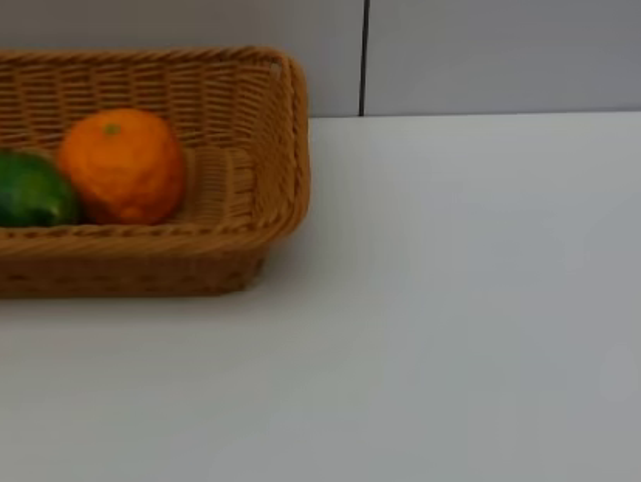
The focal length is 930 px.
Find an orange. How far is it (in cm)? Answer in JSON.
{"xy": [119, 155], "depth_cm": 54.7}
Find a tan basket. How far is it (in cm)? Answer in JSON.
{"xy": [233, 103], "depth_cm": 63.5}
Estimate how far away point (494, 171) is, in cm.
63.5
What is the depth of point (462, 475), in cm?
46.1
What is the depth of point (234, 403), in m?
0.498
